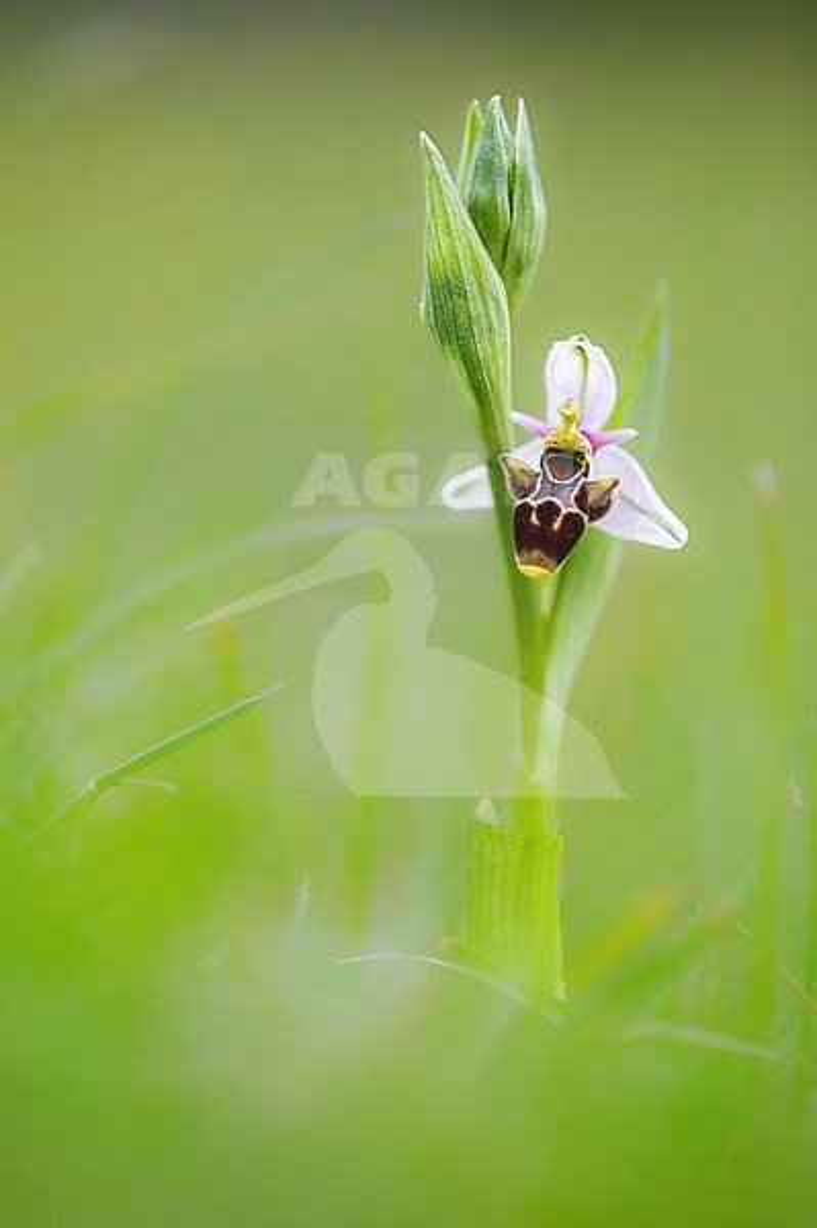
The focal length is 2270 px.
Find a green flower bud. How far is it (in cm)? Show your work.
Location: (465, 301)
Edge pixels: (424, 134), (498, 449)
Apparent size = √((498 − 424)² + (449 − 134)²) = 324 px
Physical size ≈ 3.6 cm
Distance = focal length × physical size ÷ apparent size = 2270 × 3.6 ÷ 324 = 25.2 cm
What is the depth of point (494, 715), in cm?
28.6
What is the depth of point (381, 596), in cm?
28.0
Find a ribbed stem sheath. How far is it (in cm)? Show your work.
Location: (517, 907)
Edge pixels: (502, 827), (533, 999)
Apparent size = √((533 − 502)² + (999 − 827)²) = 175 px
Physical size ≈ 1.8 cm
Distance = focal length × physical size ÷ apparent size = 2270 × 1.8 ÷ 175 = 23.3 cm
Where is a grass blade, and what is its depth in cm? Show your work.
Location: (152, 756)
Edge pixels: (31, 834), (281, 682)
Apparent size = √((281 − 31)² + (834 − 682)²) = 293 px
Physical size ≈ 2.7 cm
Distance = focal length × physical size ÷ apparent size = 2270 × 2.7 ÷ 293 = 20.9 cm
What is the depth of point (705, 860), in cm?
24.0
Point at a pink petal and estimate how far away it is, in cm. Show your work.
Location: (478, 481)
Edge pixels: (445, 504), (541, 445)
Apparent size = √((541 − 445)² + (504 − 445)²) = 113 px
Physical size ≈ 1.4 cm
Distance = focal length × physical size ÷ apparent size = 2270 × 1.4 ÷ 113 = 28.1 cm
